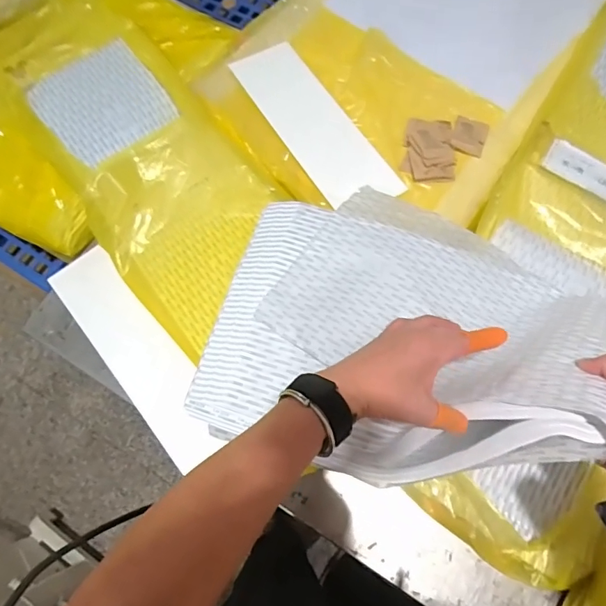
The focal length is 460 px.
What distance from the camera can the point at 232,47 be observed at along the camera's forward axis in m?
0.755

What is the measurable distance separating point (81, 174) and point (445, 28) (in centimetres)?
68.0

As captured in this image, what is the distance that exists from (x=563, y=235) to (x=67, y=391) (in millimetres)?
1365

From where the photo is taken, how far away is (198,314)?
59.8 centimetres

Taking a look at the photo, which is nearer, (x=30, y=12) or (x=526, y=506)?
(x=526, y=506)

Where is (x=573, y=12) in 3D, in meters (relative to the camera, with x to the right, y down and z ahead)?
(0.473, -0.507, 0.806)

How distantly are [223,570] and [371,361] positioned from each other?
7.39 inches

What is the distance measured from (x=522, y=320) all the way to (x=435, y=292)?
110 mm

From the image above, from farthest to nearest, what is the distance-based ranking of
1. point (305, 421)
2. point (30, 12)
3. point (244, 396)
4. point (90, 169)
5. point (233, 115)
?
1. point (30, 12)
2. point (233, 115)
3. point (90, 169)
4. point (244, 396)
5. point (305, 421)

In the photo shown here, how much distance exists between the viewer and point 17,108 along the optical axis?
2.201 feet

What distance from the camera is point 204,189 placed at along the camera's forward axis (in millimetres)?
652

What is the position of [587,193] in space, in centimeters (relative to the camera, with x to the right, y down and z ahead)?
(40.2, -15.5, 65.1)

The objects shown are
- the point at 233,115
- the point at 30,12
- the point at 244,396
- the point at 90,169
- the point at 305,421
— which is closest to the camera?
the point at 305,421

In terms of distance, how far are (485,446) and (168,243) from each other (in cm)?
46.3

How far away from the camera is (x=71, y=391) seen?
1401mm

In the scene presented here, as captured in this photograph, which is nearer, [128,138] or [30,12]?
[128,138]

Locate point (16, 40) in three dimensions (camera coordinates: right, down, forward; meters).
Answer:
(-0.485, -0.444, 0.781)

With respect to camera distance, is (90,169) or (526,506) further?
(90,169)

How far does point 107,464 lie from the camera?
134.8 centimetres

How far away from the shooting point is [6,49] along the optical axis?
30.83 inches

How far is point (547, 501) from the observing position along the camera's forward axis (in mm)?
540

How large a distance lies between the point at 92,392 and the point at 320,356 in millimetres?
1113

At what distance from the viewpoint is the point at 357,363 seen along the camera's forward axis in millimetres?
387
